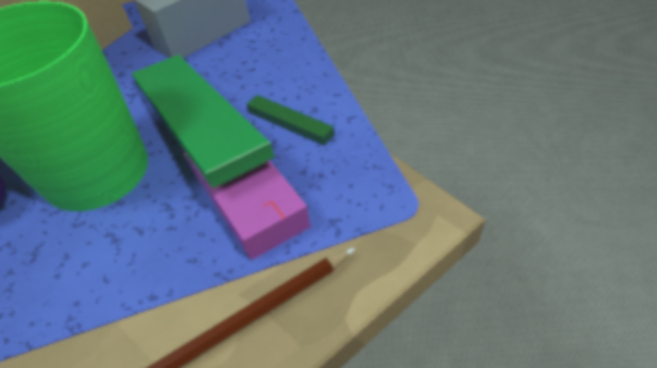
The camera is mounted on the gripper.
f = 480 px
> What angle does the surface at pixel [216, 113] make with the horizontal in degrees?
11
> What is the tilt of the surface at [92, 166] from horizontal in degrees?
86
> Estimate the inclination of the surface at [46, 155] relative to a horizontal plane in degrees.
87
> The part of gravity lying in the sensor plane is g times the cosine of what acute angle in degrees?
48
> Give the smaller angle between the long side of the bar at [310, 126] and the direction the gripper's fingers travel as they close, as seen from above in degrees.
33
